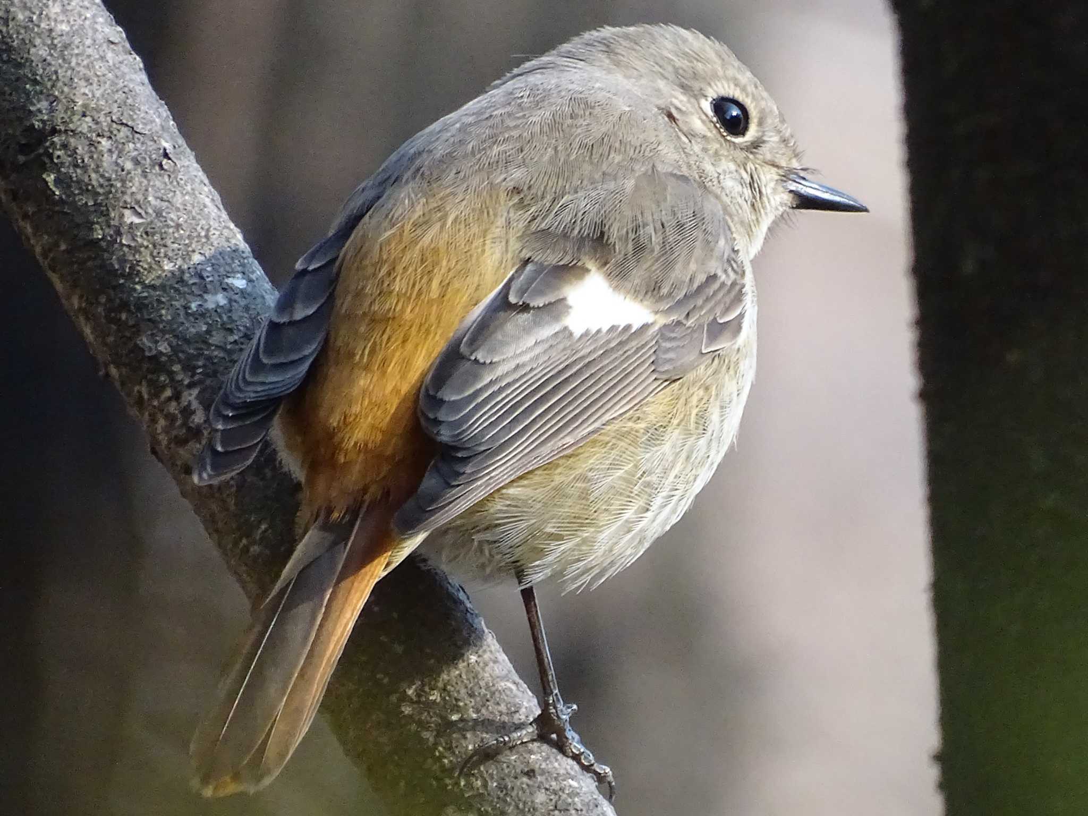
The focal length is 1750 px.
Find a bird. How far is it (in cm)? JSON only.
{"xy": [506, 357], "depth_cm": 21.7}
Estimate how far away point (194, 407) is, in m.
0.22
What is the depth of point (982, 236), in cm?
17.5
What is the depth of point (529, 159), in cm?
24.4
